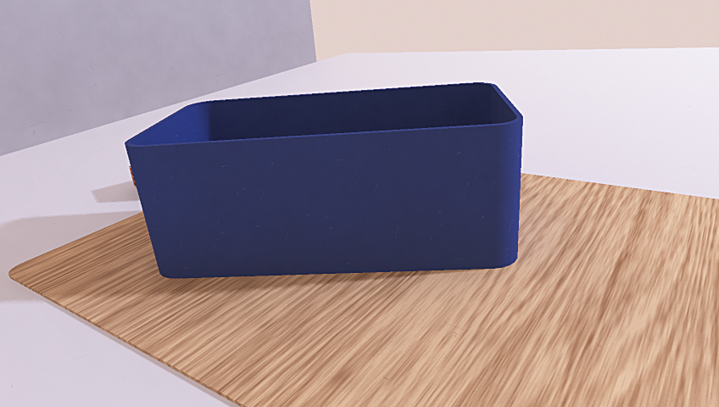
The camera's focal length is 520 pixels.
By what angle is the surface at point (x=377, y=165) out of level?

90°

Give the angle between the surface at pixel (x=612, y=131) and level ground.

0°

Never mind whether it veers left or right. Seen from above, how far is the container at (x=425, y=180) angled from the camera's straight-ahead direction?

83°

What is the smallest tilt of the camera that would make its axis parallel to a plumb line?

67°

